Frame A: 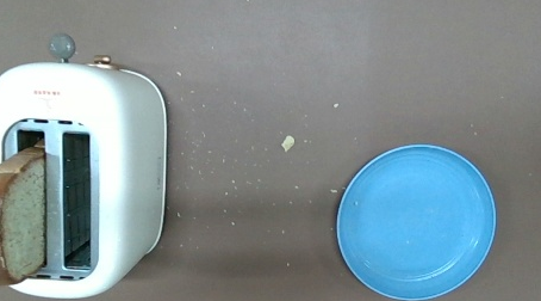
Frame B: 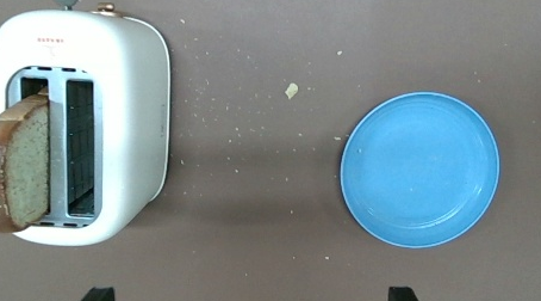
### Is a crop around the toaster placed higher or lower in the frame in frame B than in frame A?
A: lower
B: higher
B: higher

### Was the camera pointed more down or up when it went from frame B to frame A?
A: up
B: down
A: up

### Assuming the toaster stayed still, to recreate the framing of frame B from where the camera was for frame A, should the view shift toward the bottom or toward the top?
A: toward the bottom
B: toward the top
A: toward the bottom

